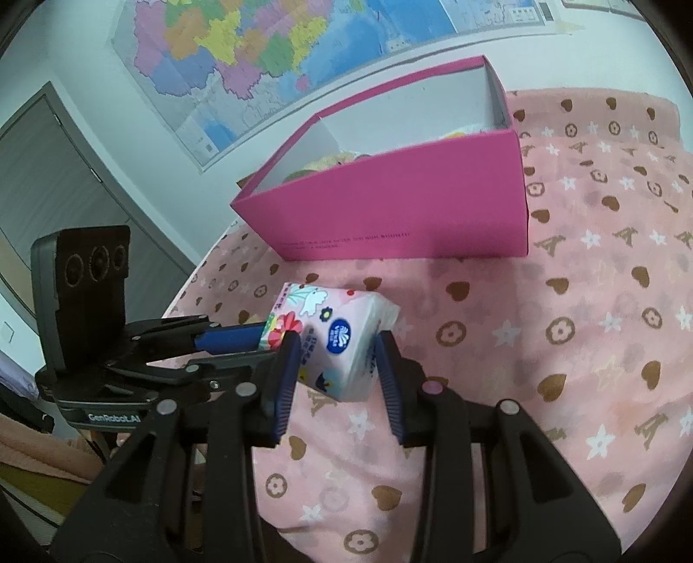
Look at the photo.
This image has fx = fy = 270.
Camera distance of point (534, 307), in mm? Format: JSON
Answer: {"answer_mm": 141}
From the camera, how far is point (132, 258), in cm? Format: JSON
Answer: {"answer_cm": 112.0}
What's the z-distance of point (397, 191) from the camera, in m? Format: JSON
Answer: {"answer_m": 0.177}
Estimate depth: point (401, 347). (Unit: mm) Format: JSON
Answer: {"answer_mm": 181}
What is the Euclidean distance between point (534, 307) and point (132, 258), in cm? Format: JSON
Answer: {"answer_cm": 156.6}
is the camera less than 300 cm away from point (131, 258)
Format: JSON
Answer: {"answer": true}
